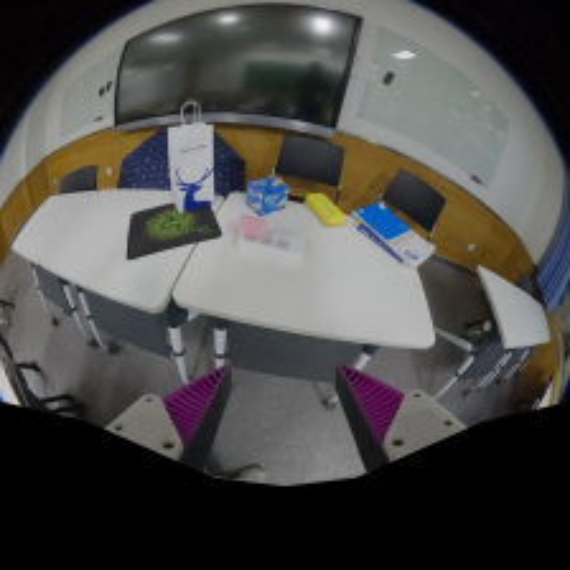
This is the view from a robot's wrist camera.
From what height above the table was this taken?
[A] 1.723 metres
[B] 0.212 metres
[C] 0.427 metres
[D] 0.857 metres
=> [C]
